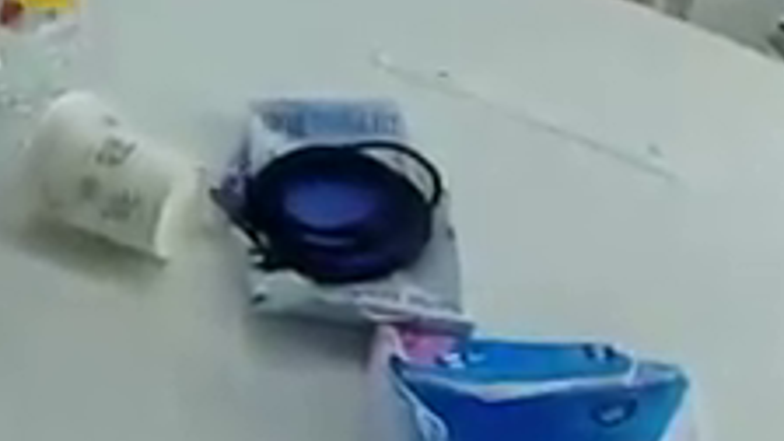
Looking at the bottle and the blue tissue pack @ column 505, row 439, what sits nearer the lens is the blue tissue pack.
The paper cup measures 5 centimeters across.
The distance between the camera and the paper cup comes out to 33 centimeters.
The distance from the bottle @ column 33, row 36 to the blue tissue pack @ column 505, row 439 is 37 centimeters.
